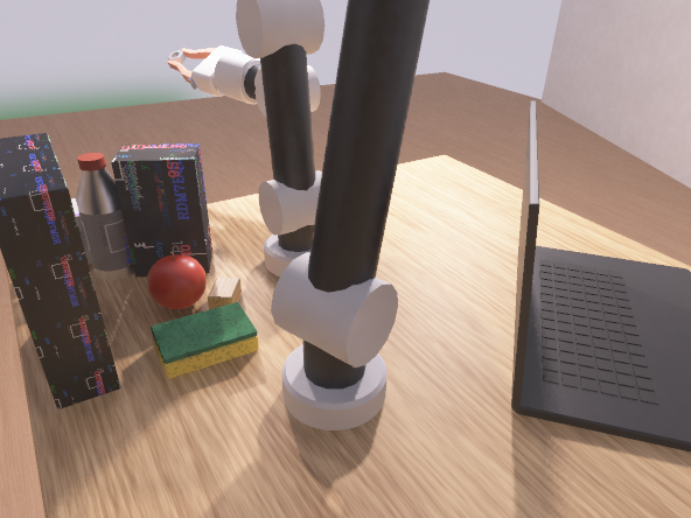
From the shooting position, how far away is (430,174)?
3.544ft

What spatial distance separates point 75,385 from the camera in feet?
1.70

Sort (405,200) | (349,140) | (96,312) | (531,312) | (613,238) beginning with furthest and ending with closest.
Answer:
(405,200), (613,238), (531,312), (96,312), (349,140)

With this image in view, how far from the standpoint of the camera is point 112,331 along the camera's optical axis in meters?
0.63

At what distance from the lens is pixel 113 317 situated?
64.9cm

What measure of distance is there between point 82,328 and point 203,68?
0.56 metres

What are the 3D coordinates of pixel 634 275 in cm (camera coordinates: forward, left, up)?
(73.1, -40.4, -2.4)

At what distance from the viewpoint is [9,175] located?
455 millimetres

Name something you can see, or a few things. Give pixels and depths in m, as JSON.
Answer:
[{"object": "bottle", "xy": [103, 219], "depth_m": 0.676}, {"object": "box", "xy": [48, 265], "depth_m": 0.455}, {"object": "sponge", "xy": [204, 340], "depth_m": 0.573}]

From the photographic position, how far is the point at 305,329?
0.47 metres

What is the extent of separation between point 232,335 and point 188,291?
9.6cm

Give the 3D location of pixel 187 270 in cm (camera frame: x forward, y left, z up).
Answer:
(63.8, 18.7, -1.3)

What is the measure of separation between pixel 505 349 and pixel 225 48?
686 millimetres

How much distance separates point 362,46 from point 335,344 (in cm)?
23.7

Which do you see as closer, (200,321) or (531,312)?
(200,321)

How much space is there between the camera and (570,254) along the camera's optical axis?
0.78 m

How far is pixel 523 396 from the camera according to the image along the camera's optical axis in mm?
528

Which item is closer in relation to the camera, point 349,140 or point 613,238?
point 349,140
